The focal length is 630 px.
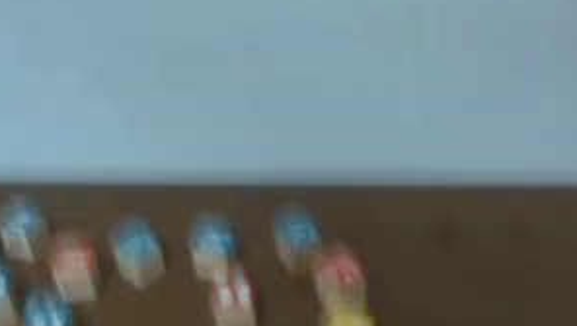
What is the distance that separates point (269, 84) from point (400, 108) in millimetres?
127

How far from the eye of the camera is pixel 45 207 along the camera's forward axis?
2.044 ft

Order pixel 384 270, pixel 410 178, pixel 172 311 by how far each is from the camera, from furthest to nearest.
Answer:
pixel 410 178 → pixel 384 270 → pixel 172 311

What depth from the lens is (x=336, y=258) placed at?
50.9cm

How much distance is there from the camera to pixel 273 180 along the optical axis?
0.657 meters

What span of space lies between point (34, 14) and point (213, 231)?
10.28 inches

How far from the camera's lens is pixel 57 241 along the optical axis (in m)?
0.579

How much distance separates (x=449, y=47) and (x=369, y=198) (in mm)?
162

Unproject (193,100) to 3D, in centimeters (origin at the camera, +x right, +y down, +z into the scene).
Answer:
(-9.3, -6.1, 61.6)

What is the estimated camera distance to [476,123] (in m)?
0.615

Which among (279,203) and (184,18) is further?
(279,203)

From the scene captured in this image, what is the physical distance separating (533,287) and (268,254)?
0.727ft

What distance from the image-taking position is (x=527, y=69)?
22.90 inches

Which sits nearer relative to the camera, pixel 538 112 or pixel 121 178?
pixel 538 112

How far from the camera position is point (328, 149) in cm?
63.9

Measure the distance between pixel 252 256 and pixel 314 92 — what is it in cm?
16.7

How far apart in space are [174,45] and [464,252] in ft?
1.055

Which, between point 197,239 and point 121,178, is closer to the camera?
point 197,239

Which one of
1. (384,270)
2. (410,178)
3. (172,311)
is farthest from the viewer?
(410,178)

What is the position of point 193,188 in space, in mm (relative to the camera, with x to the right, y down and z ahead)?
(-97, 26, 644)

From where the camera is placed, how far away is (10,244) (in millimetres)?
560

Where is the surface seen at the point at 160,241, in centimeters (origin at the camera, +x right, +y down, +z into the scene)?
(-11.7, 7.1, 57.8)

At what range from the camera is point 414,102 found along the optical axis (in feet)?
1.989
